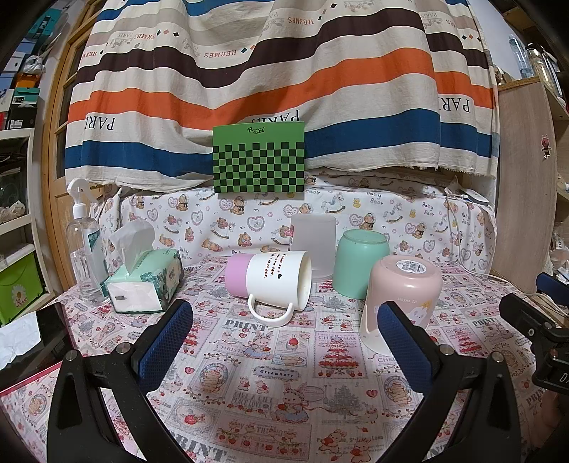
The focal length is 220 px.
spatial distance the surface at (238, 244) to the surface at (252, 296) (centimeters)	19.3
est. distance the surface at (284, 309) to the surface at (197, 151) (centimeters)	37.9
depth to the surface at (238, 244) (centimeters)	45.2
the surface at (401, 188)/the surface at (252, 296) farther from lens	surface at (401, 188)
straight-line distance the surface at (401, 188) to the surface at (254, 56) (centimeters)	47.1
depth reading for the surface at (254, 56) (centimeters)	34.8
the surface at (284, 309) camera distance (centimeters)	28.7
